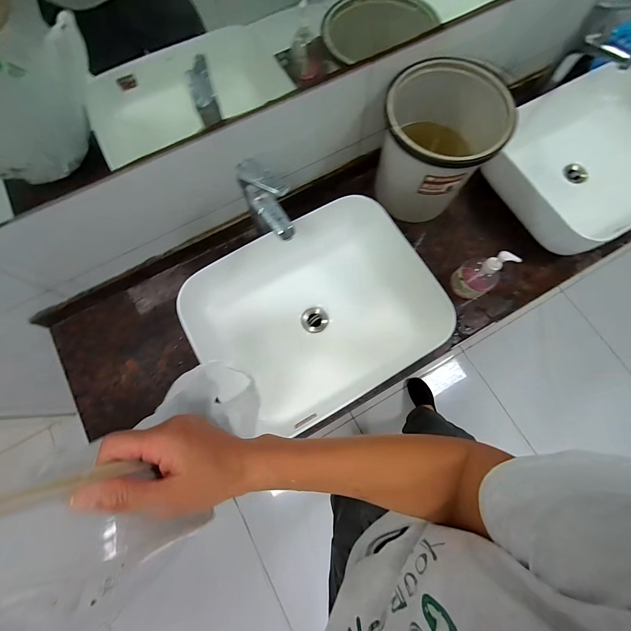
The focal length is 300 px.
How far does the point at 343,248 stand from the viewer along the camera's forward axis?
0.714 m

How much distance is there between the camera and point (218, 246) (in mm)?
808

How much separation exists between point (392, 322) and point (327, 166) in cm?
45.5

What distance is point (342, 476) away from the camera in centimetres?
27.5

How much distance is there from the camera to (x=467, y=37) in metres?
0.735

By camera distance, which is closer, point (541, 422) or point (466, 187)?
point (466, 187)

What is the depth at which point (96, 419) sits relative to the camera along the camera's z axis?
69.9 centimetres

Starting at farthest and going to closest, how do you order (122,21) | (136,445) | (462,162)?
(122,21), (462,162), (136,445)

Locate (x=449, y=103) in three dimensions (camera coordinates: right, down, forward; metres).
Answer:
(0.288, -0.456, 0.649)

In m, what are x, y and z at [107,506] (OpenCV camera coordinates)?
(-0.140, 0.128, 0.203)

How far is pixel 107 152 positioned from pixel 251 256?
0.457 m

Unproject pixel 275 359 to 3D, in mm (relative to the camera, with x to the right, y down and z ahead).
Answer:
(-92, 100, 684)

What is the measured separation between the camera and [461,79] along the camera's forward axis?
61.4 centimetres

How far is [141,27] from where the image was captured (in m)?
0.951

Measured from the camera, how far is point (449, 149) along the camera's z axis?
74.9cm

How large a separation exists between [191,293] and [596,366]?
1.778 m

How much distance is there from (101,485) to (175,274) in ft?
2.168

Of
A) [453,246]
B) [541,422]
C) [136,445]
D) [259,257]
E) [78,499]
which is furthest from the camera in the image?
[541,422]

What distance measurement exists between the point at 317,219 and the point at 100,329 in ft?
1.966

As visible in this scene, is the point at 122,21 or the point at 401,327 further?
the point at 122,21

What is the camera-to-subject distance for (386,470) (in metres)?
0.279

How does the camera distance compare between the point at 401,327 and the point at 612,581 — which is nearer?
the point at 612,581

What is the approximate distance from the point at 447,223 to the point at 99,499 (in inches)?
34.71
